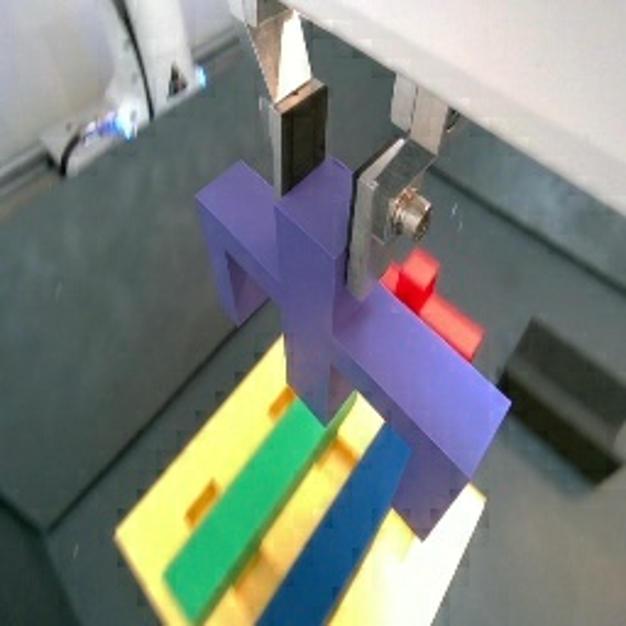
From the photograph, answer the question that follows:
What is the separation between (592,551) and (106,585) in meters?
0.464

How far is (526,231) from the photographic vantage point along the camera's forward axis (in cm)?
56.9

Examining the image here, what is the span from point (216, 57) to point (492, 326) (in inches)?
30.12

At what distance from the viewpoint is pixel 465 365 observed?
0.156 metres

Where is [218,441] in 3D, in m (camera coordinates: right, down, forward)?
(-0.082, 0.090, 0.364)

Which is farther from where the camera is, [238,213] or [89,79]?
[89,79]

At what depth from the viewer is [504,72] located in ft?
0.201

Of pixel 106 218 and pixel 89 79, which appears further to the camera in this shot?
pixel 89 79

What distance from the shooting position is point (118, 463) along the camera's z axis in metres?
0.412

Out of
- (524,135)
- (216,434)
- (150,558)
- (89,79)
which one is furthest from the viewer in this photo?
(89,79)

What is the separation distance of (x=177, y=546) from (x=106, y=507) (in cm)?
11.8

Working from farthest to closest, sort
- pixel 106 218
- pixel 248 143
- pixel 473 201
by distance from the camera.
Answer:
pixel 473 201
pixel 248 143
pixel 106 218

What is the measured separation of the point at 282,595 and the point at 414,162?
0.254 m

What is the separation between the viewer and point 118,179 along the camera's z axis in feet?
1.340

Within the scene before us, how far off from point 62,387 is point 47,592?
0.138 metres

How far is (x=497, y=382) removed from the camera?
452 mm

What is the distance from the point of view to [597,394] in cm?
42.0

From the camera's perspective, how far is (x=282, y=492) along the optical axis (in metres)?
0.316

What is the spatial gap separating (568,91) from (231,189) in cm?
17.1

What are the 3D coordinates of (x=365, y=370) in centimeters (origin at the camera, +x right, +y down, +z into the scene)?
(2.4, 1.7, 15.6)

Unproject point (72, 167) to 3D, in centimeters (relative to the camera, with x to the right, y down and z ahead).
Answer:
(-37.6, -17.9, 61.0)

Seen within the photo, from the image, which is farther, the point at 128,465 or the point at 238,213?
the point at 128,465

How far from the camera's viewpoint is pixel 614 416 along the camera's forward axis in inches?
16.27
